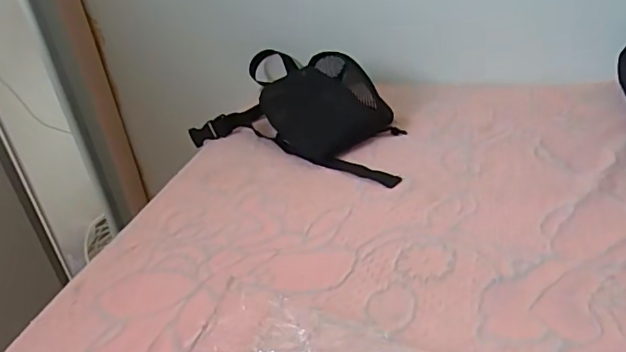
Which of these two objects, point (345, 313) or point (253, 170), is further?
point (253, 170)

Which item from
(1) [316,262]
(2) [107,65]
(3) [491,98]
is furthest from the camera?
(2) [107,65]

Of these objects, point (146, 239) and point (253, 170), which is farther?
point (253, 170)

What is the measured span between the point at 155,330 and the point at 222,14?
807mm

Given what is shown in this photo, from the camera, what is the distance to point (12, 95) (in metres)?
1.278

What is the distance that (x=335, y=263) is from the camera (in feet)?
1.628

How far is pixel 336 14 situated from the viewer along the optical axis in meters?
1.128

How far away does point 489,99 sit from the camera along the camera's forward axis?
0.759 meters

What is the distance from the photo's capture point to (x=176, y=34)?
1068mm

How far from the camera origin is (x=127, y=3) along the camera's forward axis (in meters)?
0.993

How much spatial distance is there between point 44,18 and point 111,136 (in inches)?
11.71

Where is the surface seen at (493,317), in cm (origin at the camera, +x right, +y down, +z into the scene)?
(14.9, 11.7, 41.9)

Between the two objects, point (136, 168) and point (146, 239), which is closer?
point (146, 239)

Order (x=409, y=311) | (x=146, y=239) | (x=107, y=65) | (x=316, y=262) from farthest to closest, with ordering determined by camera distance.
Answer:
(x=107, y=65)
(x=146, y=239)
(x=316, y=262)
(x=409, y=311)

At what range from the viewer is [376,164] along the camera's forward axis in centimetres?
63.8

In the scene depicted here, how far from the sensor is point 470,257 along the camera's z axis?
1.579 ft

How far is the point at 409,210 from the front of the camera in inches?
21.72

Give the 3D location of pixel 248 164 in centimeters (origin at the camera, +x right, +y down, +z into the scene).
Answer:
(-8.6, -1.6, 67.5)

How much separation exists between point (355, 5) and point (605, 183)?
71.6 cm

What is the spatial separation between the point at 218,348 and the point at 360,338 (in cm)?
11.3

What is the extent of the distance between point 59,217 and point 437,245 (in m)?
1.263

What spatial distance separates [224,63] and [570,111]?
2.347 feet

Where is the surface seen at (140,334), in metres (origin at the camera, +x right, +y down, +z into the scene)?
(-0.151, 0.138, 0.441)
